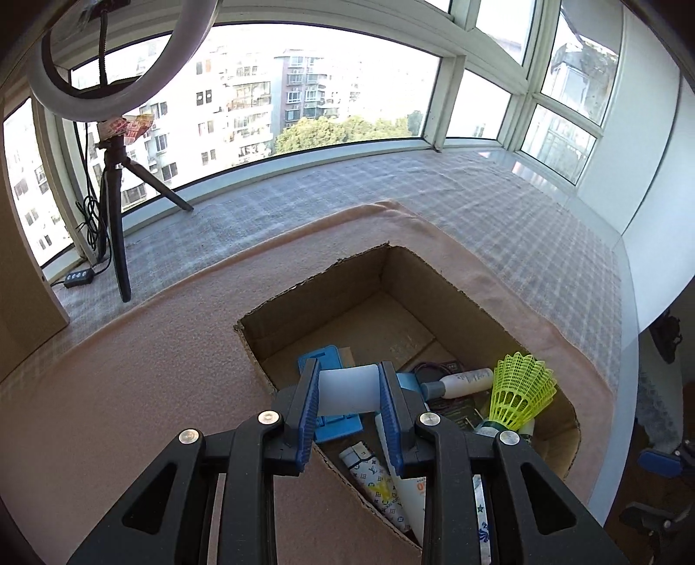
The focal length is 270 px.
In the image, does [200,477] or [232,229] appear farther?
[232,229]

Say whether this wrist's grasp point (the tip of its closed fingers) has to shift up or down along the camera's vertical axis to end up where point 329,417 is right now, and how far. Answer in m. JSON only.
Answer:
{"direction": "down", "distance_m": 0.056}

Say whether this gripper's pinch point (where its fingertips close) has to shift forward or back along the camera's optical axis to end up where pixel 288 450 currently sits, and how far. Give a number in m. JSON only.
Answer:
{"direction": "back", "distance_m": 0.064}

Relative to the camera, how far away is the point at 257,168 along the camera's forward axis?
1.472ft

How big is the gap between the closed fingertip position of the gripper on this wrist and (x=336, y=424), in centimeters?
8.1

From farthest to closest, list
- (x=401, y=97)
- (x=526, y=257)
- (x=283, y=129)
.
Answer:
(x=401, y=97) → (x=283, y=129) → (x=526, y=257)

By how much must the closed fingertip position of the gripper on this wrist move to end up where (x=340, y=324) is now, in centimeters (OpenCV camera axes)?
(-0.8, -0.8, 12.8)

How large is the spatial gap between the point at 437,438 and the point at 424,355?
0.185 m

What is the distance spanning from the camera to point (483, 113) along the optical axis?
32.98 inches

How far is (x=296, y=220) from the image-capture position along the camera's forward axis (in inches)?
14.79

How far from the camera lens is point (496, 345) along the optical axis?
0.688 feet

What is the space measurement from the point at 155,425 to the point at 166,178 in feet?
1.292

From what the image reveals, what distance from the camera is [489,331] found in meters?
0.212

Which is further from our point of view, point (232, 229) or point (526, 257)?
point (526, 257)

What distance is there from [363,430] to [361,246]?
0.230 m

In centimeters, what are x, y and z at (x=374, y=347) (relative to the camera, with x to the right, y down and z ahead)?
(2.4, 4.8, 24.6)

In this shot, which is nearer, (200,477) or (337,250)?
(200,477)

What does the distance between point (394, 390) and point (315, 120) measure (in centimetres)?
56.7

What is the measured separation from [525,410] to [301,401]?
6.71 inches

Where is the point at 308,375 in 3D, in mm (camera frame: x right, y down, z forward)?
(-16, 32, 105)

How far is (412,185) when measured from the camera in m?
0.507

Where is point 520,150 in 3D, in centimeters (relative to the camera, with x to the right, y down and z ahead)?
(92.8, -79.1, 107.3)

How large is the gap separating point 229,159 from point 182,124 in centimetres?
12.3

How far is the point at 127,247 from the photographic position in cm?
30.3

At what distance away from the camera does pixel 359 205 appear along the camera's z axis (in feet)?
1.311

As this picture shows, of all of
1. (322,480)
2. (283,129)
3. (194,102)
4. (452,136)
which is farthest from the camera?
(452,136)

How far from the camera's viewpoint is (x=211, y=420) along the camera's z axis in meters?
0.185
